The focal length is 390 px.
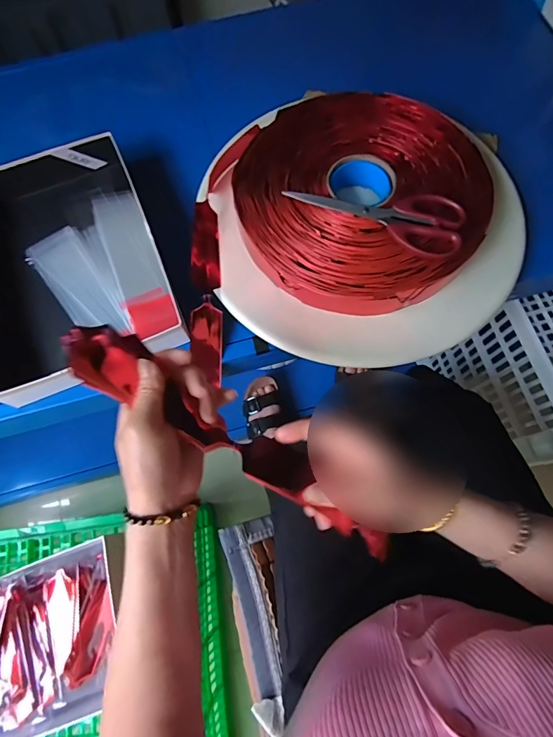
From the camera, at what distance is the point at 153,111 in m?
0.601

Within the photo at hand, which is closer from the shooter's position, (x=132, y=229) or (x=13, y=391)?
(x=13, y=391)

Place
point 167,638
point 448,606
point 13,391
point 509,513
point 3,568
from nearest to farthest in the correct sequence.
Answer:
point 167,638
point 509,513
point 448,606
point 13,391
point 3,568

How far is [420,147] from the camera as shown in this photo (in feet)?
1.589

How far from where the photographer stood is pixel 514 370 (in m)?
0.646

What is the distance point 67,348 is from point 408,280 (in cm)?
33.4

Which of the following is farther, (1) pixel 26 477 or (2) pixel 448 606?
(1) pixel 26 477

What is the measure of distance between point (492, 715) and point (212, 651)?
82.9cm

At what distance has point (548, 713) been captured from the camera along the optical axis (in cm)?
20.6

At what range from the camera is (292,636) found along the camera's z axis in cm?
46.5

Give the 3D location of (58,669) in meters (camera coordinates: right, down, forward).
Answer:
(-0.293, 0.406, 0.529)

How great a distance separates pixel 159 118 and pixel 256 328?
1.275 feet

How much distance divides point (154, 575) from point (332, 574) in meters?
0.252

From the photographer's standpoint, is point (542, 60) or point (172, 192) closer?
point (172, 192)

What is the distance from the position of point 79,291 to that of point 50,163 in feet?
0.616

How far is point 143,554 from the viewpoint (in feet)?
0.945

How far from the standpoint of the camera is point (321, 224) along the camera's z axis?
1.488 ft

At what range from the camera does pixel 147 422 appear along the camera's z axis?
0.914ft

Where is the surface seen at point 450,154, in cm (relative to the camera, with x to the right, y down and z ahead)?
(21.1, -26.0, 47.8)

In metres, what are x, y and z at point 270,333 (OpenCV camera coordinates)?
(-0.007, -0.040, 0.457)

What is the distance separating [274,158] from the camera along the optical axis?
0.483m

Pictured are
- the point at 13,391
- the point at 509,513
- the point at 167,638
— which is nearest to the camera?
the point at 167,638

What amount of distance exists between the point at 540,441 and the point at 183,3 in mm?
1526
